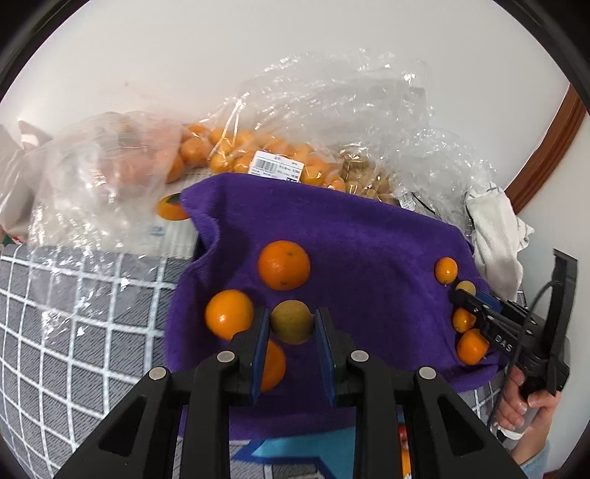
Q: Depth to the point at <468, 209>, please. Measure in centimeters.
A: About 33.1 centimeters from the camera.
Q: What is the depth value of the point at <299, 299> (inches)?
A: About 7.3 inches.
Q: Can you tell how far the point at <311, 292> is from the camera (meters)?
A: The camera is 0.191 meters from the point at <311, 292>.
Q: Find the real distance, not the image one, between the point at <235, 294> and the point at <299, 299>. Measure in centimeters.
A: It comes to 5.9 centimeters.
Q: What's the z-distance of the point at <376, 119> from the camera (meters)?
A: Maybe 0.255 meters.
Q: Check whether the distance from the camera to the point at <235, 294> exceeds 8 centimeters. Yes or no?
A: Yes.
